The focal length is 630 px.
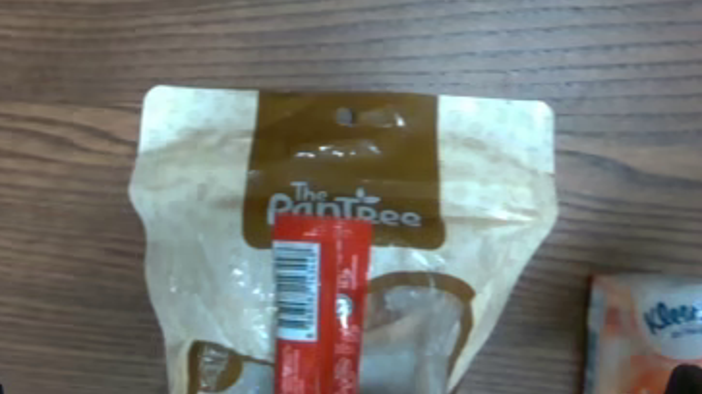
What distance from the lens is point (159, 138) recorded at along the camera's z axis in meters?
0.234

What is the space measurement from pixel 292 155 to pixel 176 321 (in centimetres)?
7.7

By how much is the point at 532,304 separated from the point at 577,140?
0.214 feet

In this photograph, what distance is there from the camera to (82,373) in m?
0.249

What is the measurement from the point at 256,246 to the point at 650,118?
156 millimetres

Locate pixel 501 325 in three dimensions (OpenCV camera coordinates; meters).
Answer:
(0.058, 0.050, 0.247)

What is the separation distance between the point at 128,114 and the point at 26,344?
0.102m

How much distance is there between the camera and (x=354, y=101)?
239 mm

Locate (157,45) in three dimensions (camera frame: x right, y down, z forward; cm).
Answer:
(-7.6, -5.9, 24.0)

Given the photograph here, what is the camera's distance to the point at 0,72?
9.46 inches

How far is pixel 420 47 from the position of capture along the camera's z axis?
24.0 centimetres

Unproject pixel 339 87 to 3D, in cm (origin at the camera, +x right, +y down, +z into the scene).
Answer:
(-0.5, -4.2, 24.1)

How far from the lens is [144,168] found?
0.227 metres

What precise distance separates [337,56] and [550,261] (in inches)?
4.47

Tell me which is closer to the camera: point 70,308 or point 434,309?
point 434,309

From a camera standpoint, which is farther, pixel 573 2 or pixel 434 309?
pixel 573 2

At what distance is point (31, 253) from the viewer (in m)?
0.245

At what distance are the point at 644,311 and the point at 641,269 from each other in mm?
28

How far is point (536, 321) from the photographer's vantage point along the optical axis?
0.810 feet

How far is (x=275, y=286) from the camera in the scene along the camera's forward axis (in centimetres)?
21.3
